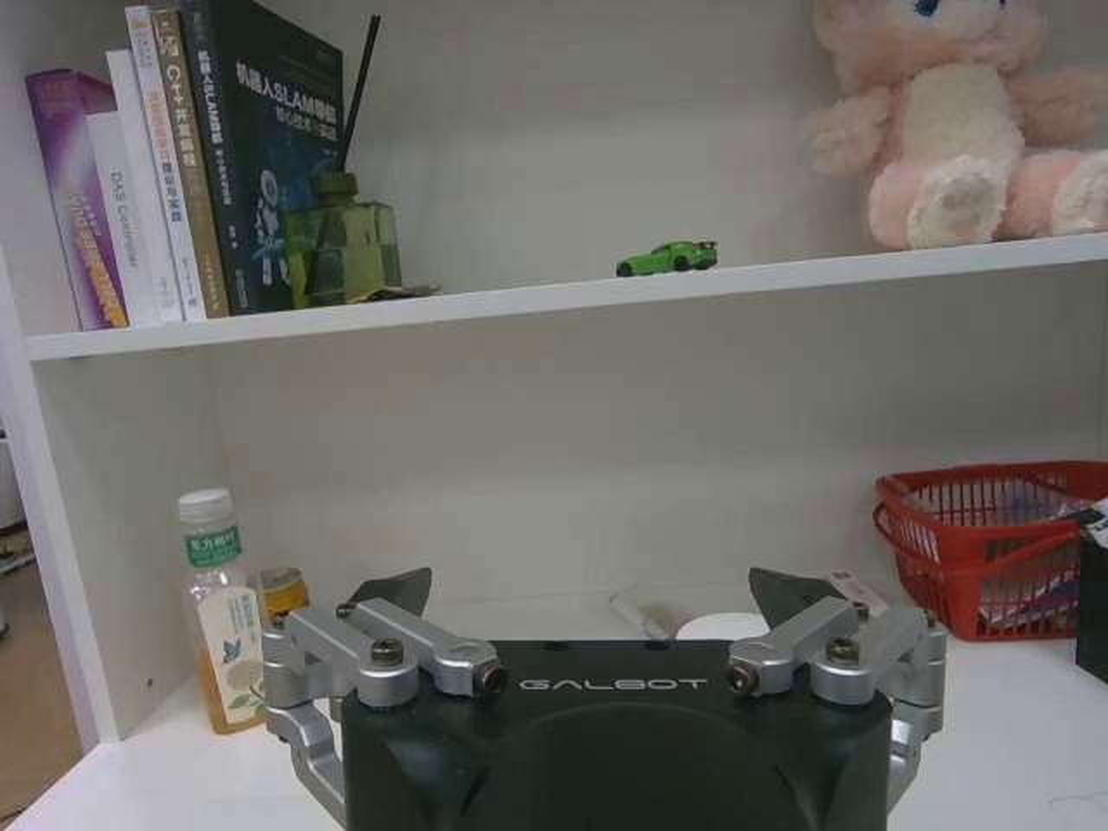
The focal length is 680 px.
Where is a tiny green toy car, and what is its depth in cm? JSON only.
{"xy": [667, 258], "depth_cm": 52.1}
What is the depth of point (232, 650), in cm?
56.6
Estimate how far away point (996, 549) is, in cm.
57.1
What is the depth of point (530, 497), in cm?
76.9
